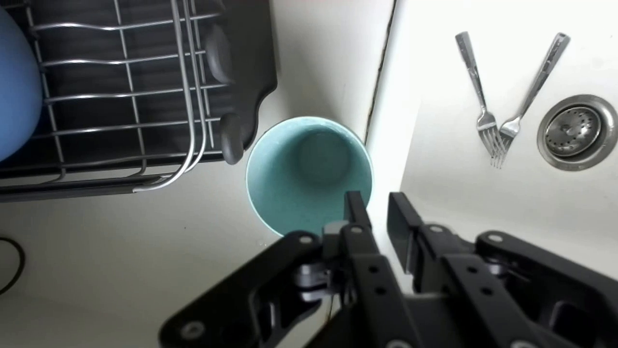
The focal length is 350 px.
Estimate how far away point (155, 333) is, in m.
0.44
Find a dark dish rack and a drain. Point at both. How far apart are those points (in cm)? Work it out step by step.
Dark dish rack: at (249, 53), depth ~ 35.0 cm
Drain: at (572, 133), depth ~ 53.3 cm
Gap in the image plane ~ 45.8 cm
Depth gap = 53.3 - 35.0 = 18.3 cm
Straight-line distance = sqrt(gap in the image plane**2 + depth gap**2) = sqrt(45.8**2 + 18.3**2) = 49.3 cm
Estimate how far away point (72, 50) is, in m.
0.34
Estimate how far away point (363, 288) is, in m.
0.09
